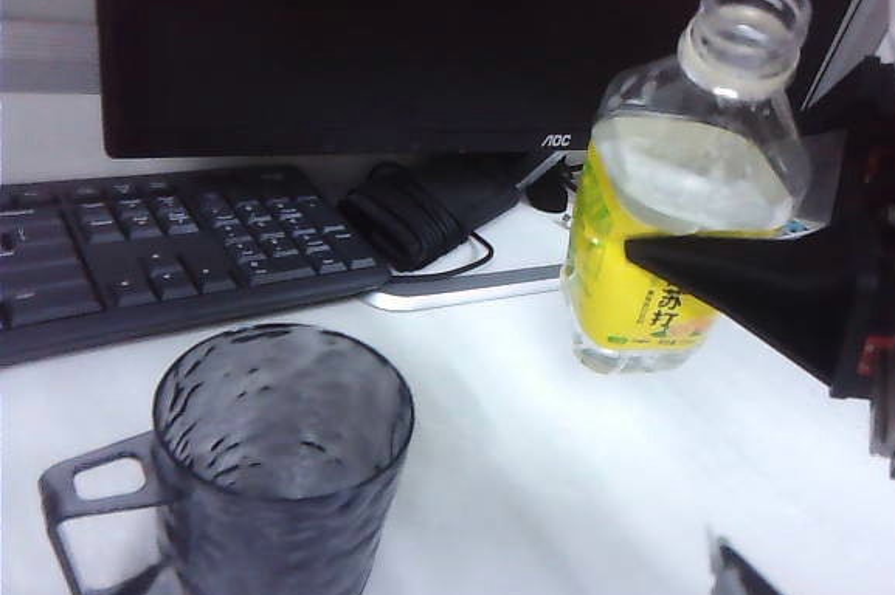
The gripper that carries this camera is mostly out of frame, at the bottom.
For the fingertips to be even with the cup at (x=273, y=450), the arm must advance 11 cm.
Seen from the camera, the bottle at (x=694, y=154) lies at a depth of 22 cm.
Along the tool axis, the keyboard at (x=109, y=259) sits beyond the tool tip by 25 cm.
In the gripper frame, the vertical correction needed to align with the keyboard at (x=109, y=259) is 8 cm down.
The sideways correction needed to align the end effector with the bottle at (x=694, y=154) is 6 cm to the right.
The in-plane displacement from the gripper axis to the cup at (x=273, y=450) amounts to 7 cm to the left and 7 cm down.
